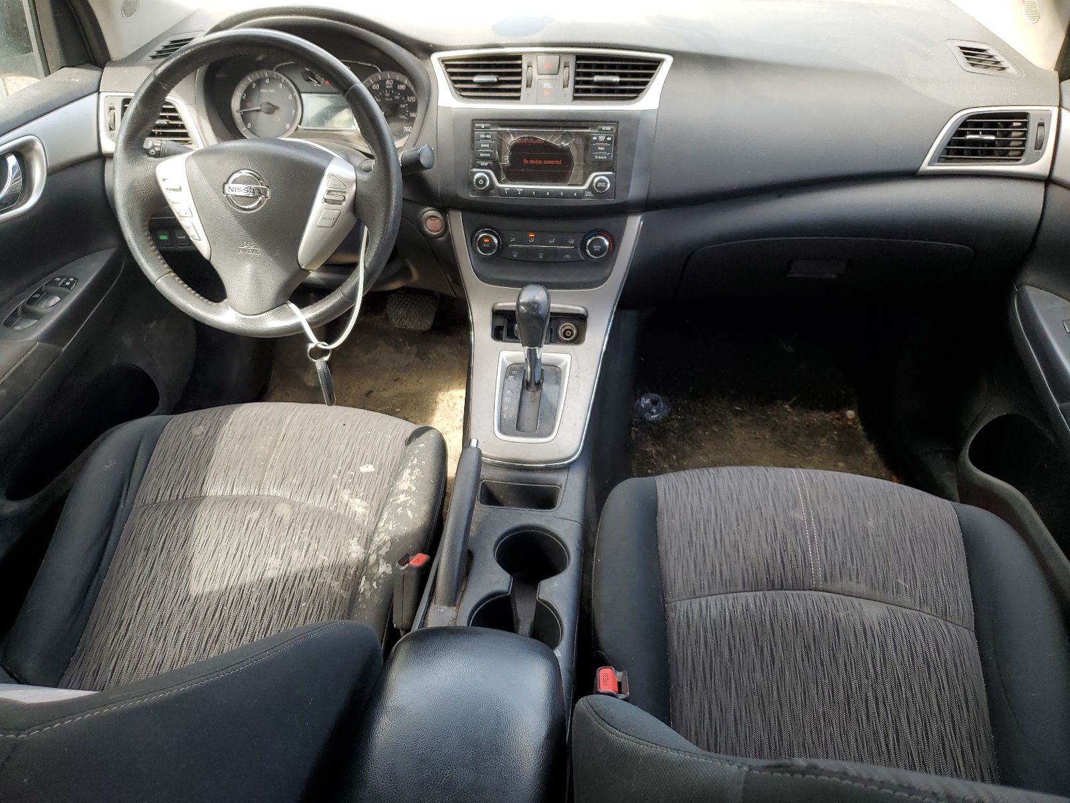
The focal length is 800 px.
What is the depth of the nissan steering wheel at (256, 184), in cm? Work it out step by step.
Opposite edges: (256, 28), (258, 337)
Physical size ≈ 39.7 cm
Size in pixels = √((258 - 256)² + (337 - 28)²) = 309 px
Distance from the camera = focal length × physical size / size in pixels = 800 × 39.7 / 309 = 102.8 cm
